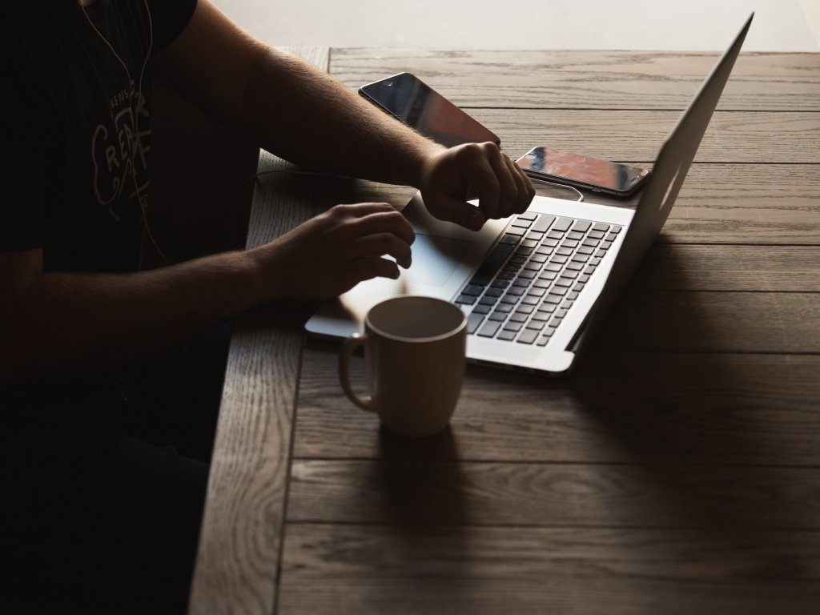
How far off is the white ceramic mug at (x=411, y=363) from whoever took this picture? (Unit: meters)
Around 1.1 meters
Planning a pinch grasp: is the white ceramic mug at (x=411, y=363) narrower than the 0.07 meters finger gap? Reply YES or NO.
NO
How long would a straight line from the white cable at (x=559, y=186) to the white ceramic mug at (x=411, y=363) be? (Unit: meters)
Around 0.4 meters
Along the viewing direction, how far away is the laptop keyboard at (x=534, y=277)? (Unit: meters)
Around 1.3 meters
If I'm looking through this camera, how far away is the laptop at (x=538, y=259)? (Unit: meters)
Around 1.3 meters
